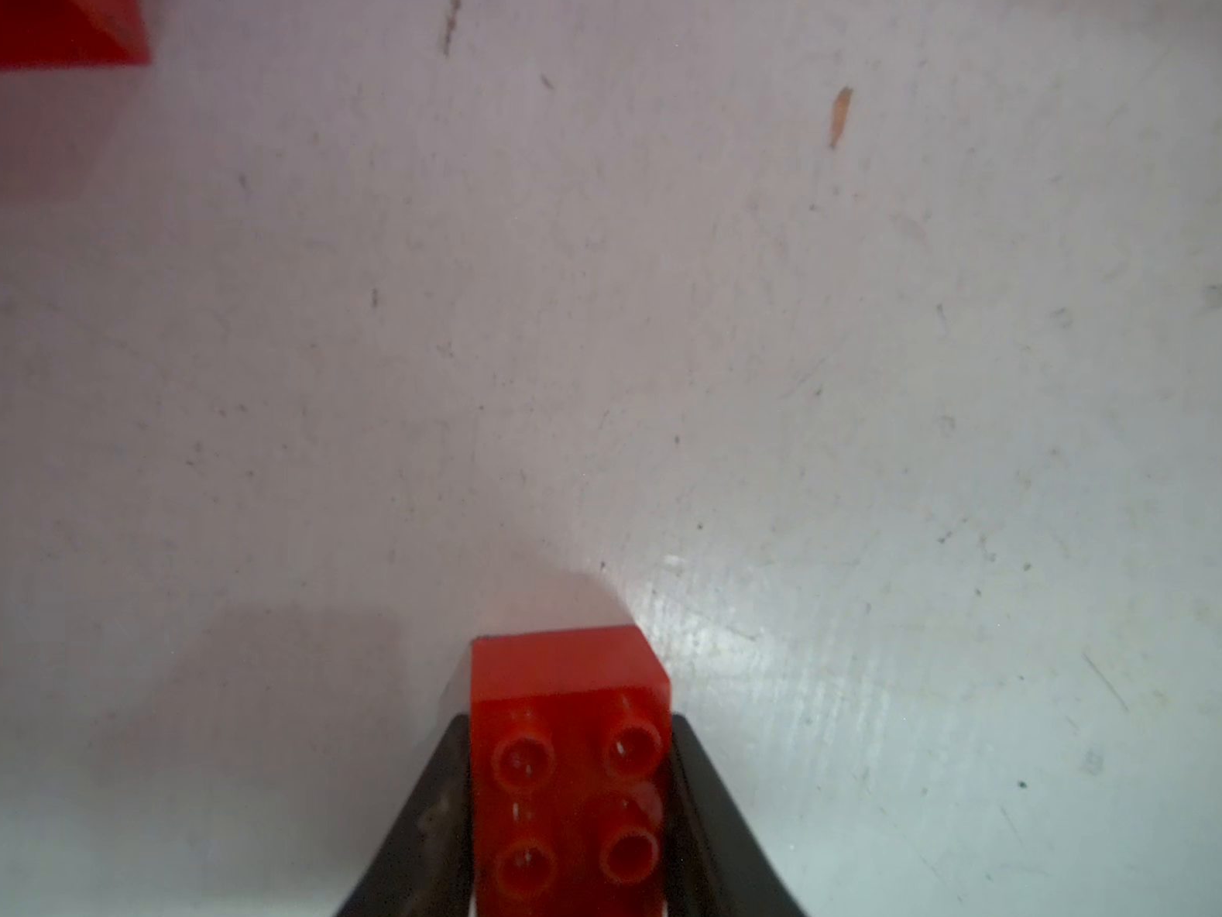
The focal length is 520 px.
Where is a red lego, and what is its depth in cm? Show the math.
Pixel: (568, 692)
Edges: (472, 776), (666, 776)
Span in pixels = 666 - 472 = 194 px
Physical span ≈ 3.0 cm
Distance from the camera = focal length · physical span / span in pixels = 520 · 3.0 / 194 = 8.0 cm
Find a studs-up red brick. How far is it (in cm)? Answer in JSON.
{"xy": [104, 30], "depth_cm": 6.9}
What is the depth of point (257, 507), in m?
0.087
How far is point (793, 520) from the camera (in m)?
0.102
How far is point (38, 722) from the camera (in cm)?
8.6
